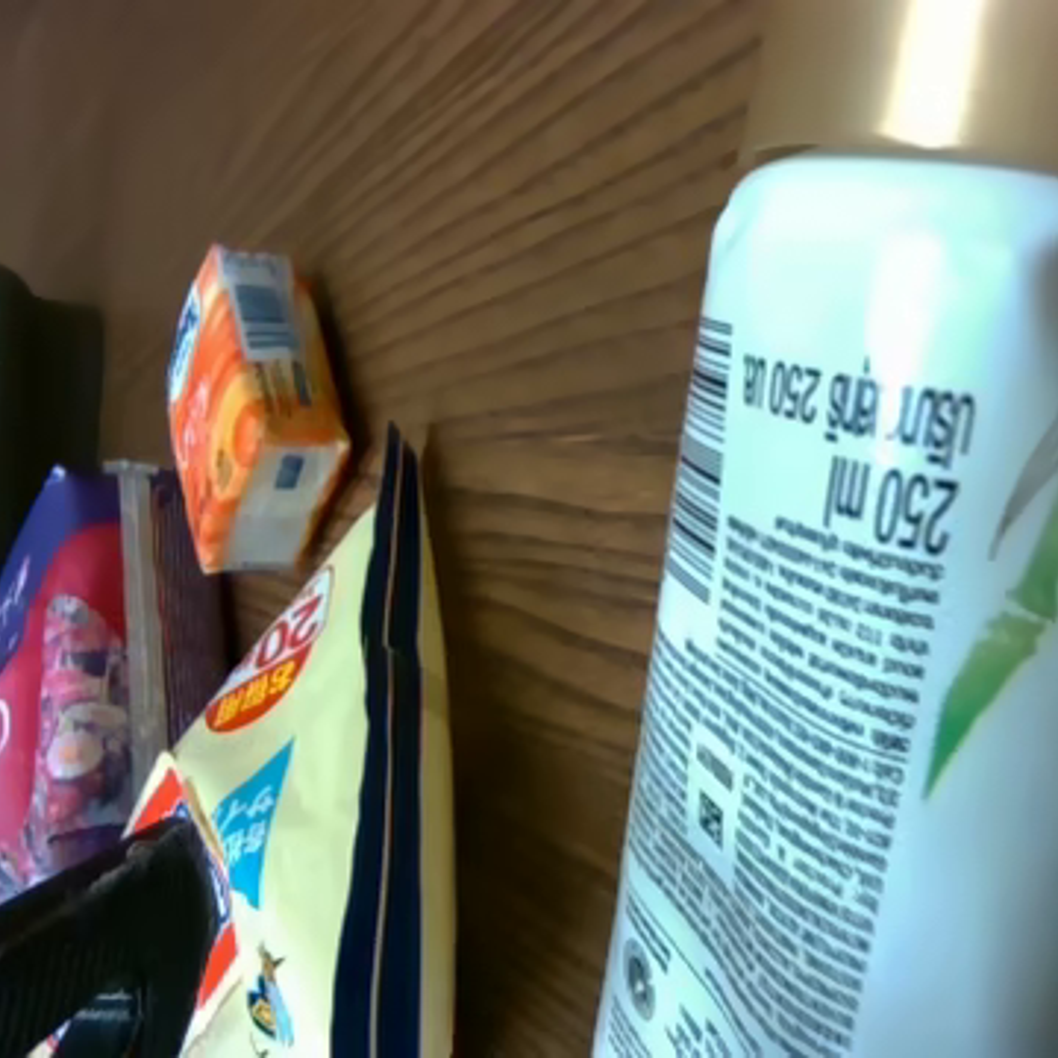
Q: What distance is there between the small orange packet at (260, 442) and the pantene tube at (1000, 339)?
A: 19.7 centimeters.
Q: What's the range from the camera to the pantene tube at (1000, 339)?
A: 6.4 centimeters.
Q: How long is the small orange packet, measured along its longest visible side?
A: 8.5 centimeters.
